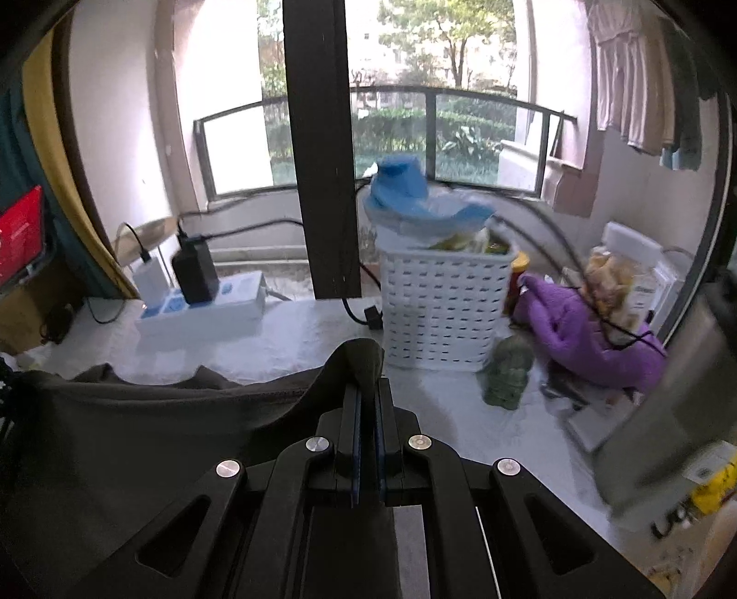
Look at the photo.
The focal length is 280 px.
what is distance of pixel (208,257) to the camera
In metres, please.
It's roughly 0.300 meters from the lens.
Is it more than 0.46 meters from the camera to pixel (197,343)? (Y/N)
N
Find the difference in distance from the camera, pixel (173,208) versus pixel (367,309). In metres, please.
The gap is 1.247 meters.
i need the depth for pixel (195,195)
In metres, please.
The depth is 1.538 meters.
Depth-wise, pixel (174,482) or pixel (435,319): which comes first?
Closer: pixel (174,482)
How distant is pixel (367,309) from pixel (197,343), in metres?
They're about 0.200 meters apart.
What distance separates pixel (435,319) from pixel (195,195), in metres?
About 1.962 meters apart.
